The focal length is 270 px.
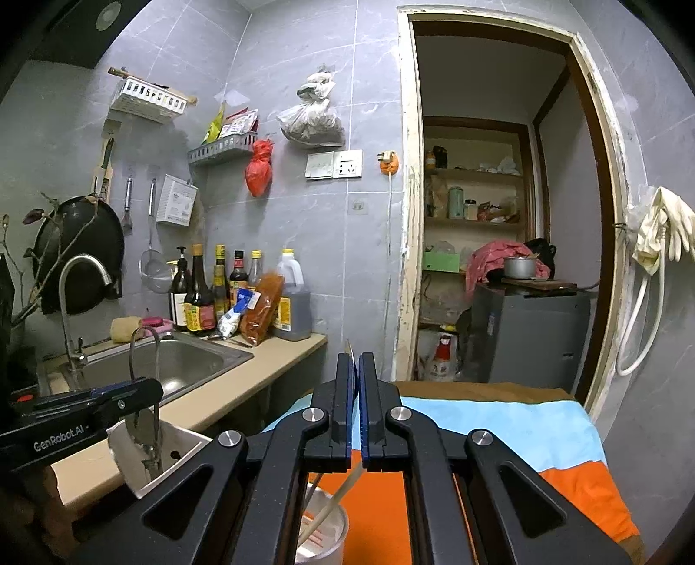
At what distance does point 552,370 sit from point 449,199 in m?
1.39

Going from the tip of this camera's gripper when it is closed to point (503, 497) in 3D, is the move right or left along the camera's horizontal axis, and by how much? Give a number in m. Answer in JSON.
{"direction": "right", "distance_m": 0.035}

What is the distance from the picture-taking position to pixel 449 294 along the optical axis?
1903 mm

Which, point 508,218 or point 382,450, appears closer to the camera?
point 382,450

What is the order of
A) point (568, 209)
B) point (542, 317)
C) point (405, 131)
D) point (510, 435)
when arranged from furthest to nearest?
point (568, 209), point (542, 317), point (405, 131), point (510, 435)

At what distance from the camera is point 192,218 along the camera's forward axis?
837mm

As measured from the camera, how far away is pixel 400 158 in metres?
0.66

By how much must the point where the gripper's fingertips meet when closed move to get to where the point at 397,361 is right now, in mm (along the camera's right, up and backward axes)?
(138, -163, -623)

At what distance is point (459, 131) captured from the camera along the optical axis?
1684 mm

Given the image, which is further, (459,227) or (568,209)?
(459,227)

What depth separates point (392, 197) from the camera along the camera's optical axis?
688 millimetres

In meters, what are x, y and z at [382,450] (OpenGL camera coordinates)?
(0.009, -0.045, -0.067)

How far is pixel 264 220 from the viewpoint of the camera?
2.668 ft

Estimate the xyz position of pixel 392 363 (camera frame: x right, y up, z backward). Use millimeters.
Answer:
(125, -203, -751)

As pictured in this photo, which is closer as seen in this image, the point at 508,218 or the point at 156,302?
the point at 156,302

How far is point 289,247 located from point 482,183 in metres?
1.70

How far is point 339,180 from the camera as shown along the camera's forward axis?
721 millimetres

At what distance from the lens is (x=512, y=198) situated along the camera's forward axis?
1700 mm

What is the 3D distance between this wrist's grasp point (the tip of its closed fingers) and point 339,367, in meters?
0.02

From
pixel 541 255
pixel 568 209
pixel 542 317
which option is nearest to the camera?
pixel 542 317

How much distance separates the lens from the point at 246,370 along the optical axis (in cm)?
52.5

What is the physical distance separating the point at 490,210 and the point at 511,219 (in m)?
0.18

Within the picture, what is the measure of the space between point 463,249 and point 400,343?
141.4 centimetres

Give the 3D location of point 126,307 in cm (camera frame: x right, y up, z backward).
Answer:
(-68.4, -4.3, -60.9)

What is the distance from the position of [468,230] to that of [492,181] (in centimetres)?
45.4

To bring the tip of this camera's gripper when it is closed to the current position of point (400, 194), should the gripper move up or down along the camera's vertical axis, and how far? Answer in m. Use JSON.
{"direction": "up", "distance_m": 0.302}

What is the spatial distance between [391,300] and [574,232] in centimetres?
120.7
